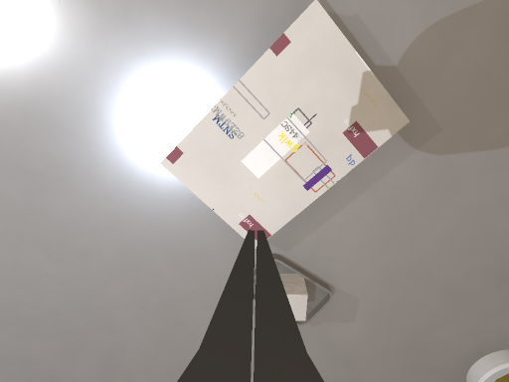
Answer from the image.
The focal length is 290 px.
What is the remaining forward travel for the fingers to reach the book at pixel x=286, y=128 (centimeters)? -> 16.7 cm.
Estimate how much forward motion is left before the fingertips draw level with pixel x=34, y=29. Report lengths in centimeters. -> 19.0 cm.
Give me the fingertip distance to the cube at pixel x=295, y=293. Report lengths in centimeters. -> 21.8 cm.
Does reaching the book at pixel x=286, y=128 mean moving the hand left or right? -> Right.
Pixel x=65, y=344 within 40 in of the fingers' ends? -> Yes.
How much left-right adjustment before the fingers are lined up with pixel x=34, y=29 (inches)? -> 7.7 in to the left.
